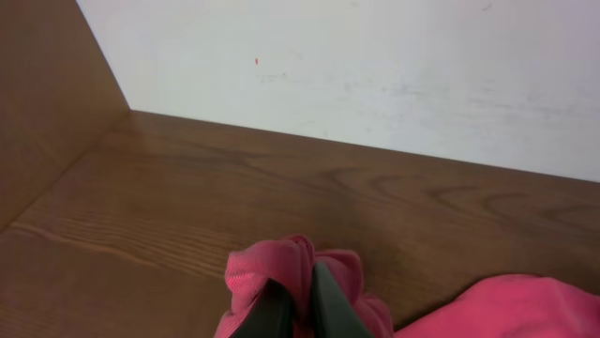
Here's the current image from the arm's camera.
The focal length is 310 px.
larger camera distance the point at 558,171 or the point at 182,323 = point at 558,171
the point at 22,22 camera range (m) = 0.508
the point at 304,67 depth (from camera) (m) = 0.569
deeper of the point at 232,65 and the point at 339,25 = point at 232,65
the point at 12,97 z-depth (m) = 0.512
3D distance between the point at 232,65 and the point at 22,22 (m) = 0.348
